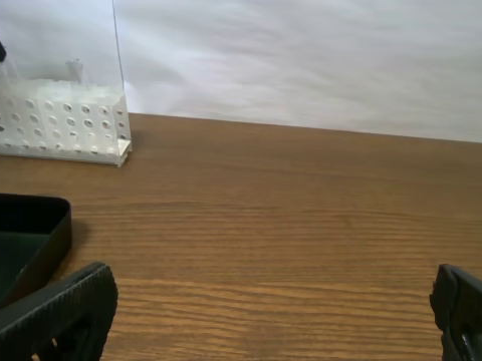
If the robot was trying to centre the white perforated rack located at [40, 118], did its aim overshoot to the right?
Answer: Yes
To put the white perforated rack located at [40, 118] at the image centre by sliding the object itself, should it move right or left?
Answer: Right
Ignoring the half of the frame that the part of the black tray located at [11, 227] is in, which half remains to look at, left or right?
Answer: Right
